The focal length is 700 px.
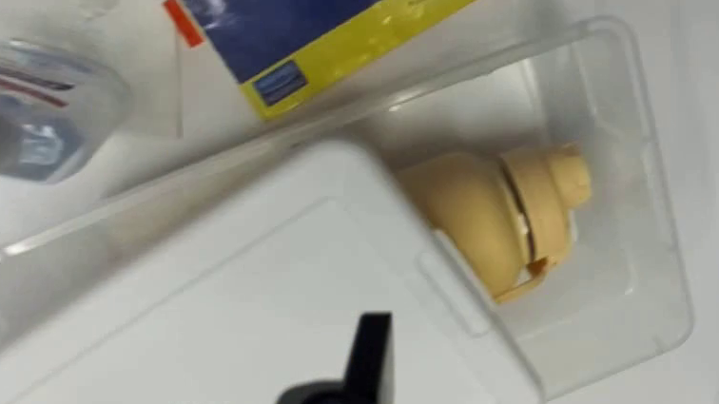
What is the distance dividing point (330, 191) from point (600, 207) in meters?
0.223

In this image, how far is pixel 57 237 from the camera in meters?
0.460

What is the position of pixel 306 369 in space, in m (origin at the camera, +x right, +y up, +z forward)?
(-0.027, -0.087, 0.361)

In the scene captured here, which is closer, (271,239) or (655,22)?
(271,239)

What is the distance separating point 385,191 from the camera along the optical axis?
0.322 m

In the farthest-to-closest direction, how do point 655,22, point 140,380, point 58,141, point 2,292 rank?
point 2,292
point 655,22
point 140,380
point 58,141

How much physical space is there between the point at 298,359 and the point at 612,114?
233 millimetres

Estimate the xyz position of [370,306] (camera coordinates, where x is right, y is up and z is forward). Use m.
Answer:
(0.006, -0.052, 0.347)

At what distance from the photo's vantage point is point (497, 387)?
36.6cm

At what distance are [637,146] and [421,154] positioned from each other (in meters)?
0.133

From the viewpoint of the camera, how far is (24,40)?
41.6cm

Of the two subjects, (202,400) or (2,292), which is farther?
(2,292)

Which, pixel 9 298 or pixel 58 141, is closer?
pixel 58 141

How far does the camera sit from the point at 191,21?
0.377 meters

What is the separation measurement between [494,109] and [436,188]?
0.288ft

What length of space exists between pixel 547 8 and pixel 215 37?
7.56 inches

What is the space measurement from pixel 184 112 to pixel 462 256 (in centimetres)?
18.8

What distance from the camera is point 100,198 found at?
45.2cm

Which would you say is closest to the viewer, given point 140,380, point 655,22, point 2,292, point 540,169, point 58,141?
point 58,141

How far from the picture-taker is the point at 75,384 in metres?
0.353

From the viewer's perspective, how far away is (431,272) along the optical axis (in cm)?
33.3

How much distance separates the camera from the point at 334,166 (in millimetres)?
318

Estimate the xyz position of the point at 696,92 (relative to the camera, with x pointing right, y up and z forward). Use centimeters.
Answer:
(22.1, 7.2, 44.1)
